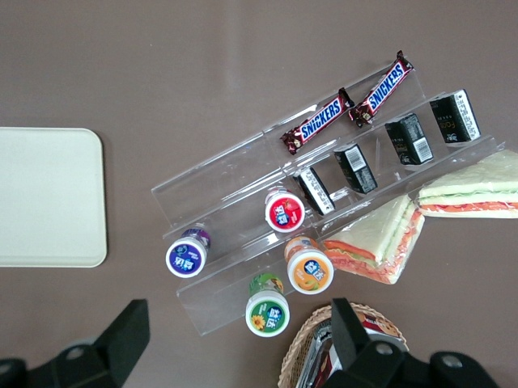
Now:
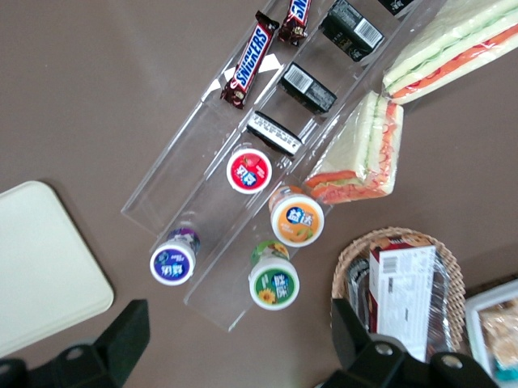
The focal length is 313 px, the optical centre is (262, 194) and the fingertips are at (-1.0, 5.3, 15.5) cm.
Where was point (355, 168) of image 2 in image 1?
[376, 253]
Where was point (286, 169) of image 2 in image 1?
[313, 223]
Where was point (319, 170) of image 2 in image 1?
[340, 237]
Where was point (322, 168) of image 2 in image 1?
[344, 238]
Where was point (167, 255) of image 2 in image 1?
[186, 249]
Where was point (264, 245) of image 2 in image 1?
[267, 277]
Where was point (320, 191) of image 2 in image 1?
[333, 254]
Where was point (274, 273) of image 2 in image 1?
[273, 306]
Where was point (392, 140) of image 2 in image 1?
[409, 242]
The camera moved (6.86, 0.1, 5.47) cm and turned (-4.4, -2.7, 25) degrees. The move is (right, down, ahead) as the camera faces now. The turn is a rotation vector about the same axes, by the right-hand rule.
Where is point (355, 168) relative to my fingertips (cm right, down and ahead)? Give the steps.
Same point in image 1: (376, 253)
Lens distortion: small
With the camera's turn undone = (376, 253) rotated by (4.4, 2.7, -25) degrees = (401, 173)
Parallax in x = 401 − 355 = 46 px
Pixels from centre = 401 − 262 = 139 px
Depth = (focal length × move right − pixels from centre × move ahead) / parallax = (313 × 6.86 − 139 × 5.47) / 46 = (2147.18 − 760.33) / 46 = 1386.85 / 46 = 30.1 cm
Right of the camera = (x − centre x) × depth / focal length = (355 − 262) × 30.1 / 313 = 8.9 cm
Down from the camera = (y − centre y) × depth / focal length = (168 − 194) × 30.1 / 313 = -2.5 cm
From the fingertips = (right, down, depth) − fingertips = (8.9, -2.5, 30.1) − (-1.0, 5.3, 15.5) = (9.9, -7.8, 14.6) cm
Would closing now pinch that exact spot? no
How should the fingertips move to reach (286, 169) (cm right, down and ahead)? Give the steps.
Same point in image 1: (313, 223)
Lens distortion: small
With the camera's turn undone = (313, 223) rotated by (4.4, 2.7, -25) degrees = (330, 172)
Parallax in x = 330 − 286 = 44 px
Pixels from centre = 330 − 262 = 68 px
Depth = (focal length × move right − pixels from centre × move ahead) / parallax = (313 × 6.86 − 68 × 5.47) / 44 = (2147.18 − 371.96) / 44 = 1775.22 / 44 = 40.3 cm
Right of the camera = (x − centre x) × depth / focal length = (286 − 262) × 40.3 / 313 = 3.1 cm
Down from the camera = (y − centre y) × depth / focal length = (169 − 194) × 40.3 / 313 = -3.2 cm
From the fingertips = (right, down, depth) − fingertips = (3.1, -3.2, 40.3) − (-1.0, 5.3, 15.5) = (4.1, -8.5, 24.8) cm
Would closing now pinch that exact spot? no
